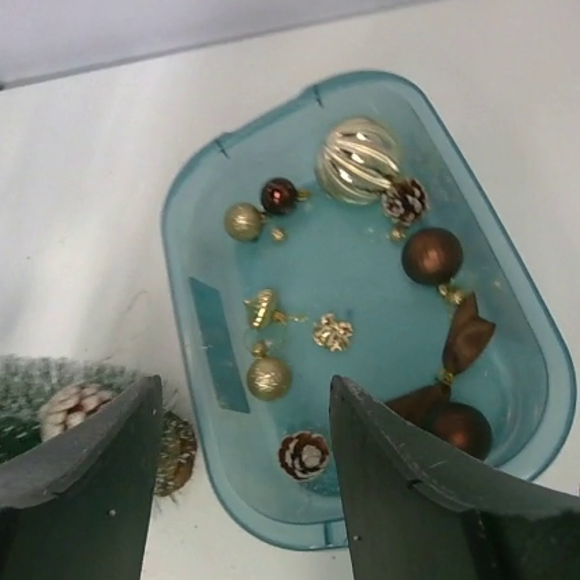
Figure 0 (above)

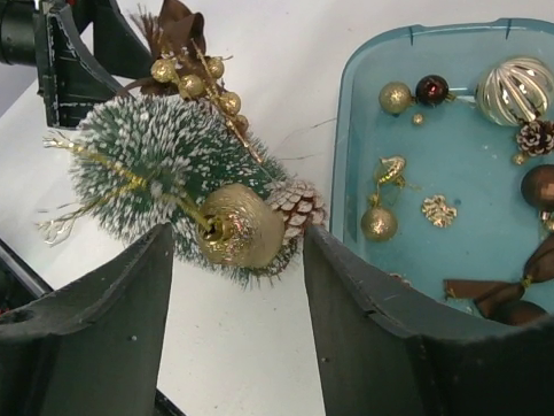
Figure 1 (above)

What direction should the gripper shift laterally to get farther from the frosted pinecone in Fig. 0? right
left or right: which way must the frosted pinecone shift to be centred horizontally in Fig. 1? left
